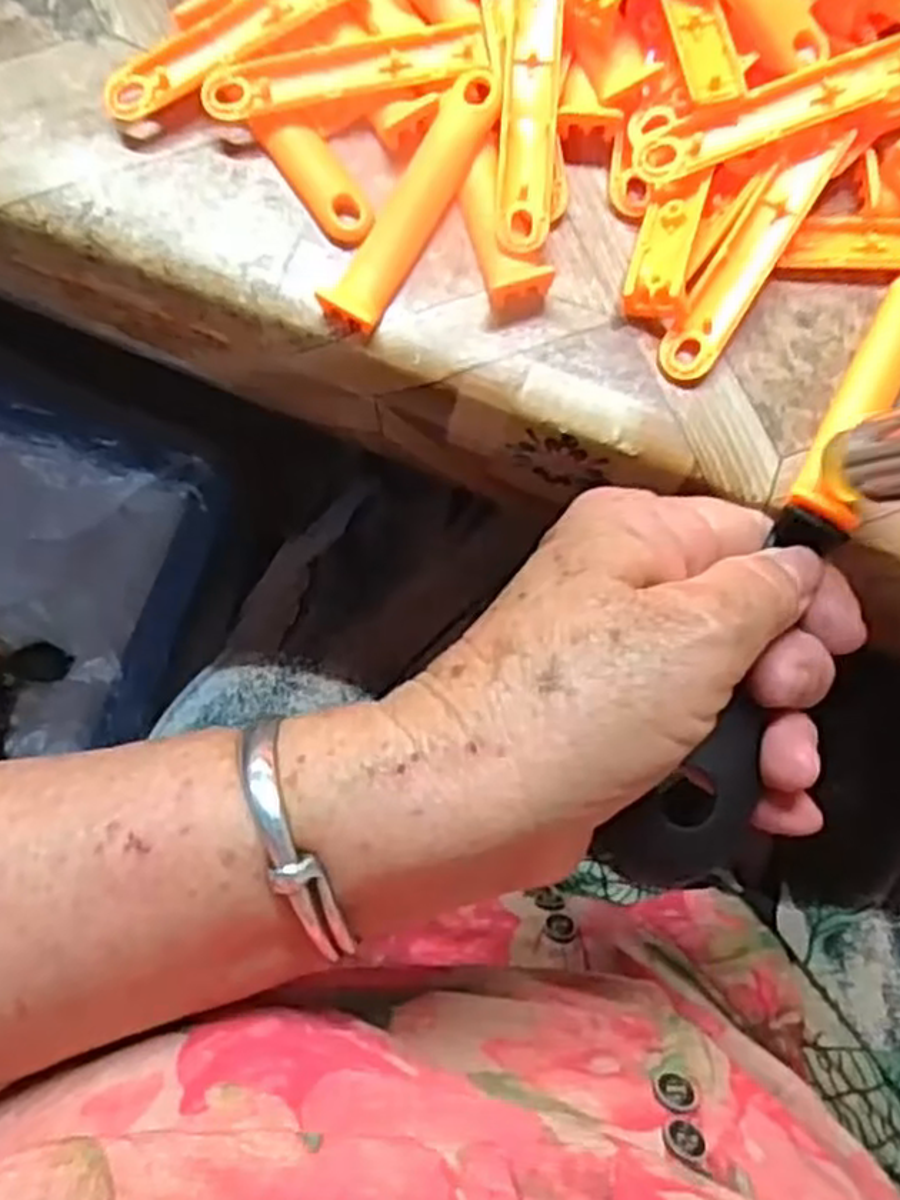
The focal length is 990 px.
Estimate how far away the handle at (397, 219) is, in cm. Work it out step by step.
Endpoints: (492, 78), (337, 322)
True size ≈ 7.5 cm
Apparent size = √((492 - 337)² + (322 - 78)²) = 289 px
Depth = focal length × true size / apparent size = 990 × 7.5 / 289 = 25.7 cm
